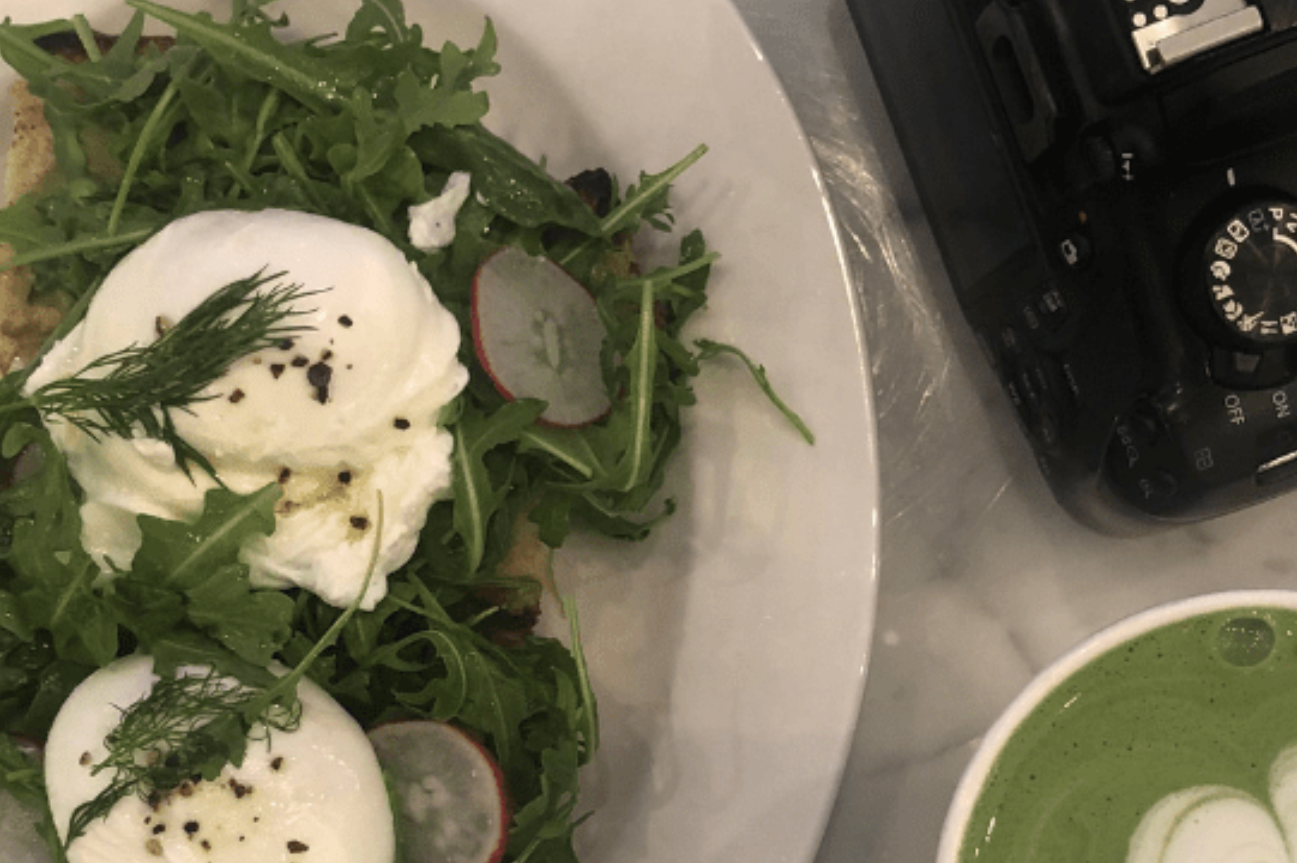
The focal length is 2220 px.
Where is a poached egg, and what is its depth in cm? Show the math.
Pixel: (279, 401)
Opposite edges: (82, 315), (451, 473)
Size in pixels = √((451 - 82)² + (473 - 315)²) = 401 px
True size ≈ 6.5 cm
Depth = focal length · true size / size in pixels = 2220 · 6.5 / 401 = 36.0 cm
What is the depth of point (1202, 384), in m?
0.349
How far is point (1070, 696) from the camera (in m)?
0.317
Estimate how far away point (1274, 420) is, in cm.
35.0
